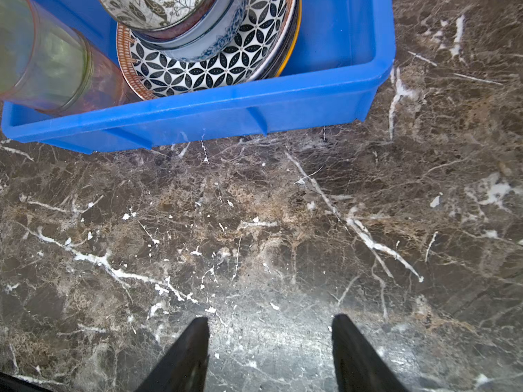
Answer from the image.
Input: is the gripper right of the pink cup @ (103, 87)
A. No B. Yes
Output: B.
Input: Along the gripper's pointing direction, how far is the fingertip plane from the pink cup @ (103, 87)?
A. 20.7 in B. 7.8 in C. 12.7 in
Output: B.
